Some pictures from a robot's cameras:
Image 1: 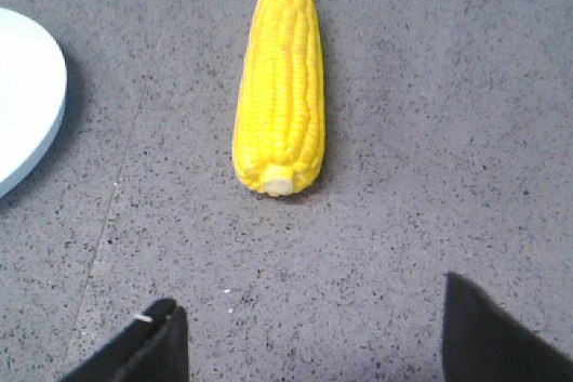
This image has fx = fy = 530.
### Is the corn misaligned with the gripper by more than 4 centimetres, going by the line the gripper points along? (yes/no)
no

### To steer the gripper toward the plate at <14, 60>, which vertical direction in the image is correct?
up

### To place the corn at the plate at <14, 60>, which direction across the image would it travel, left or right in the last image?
left

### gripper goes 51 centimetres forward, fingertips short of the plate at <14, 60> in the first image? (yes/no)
no

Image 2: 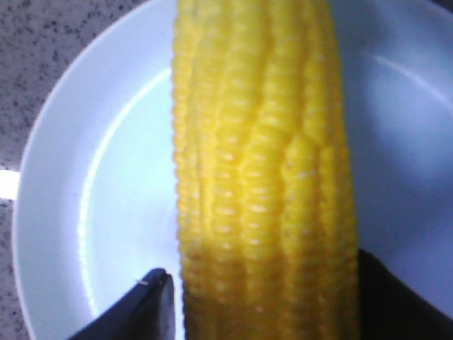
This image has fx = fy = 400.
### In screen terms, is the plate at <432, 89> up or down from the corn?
up

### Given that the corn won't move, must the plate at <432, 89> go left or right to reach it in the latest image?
left

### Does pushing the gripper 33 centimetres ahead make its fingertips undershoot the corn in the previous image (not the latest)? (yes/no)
no

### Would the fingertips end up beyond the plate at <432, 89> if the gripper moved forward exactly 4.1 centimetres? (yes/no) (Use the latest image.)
yes

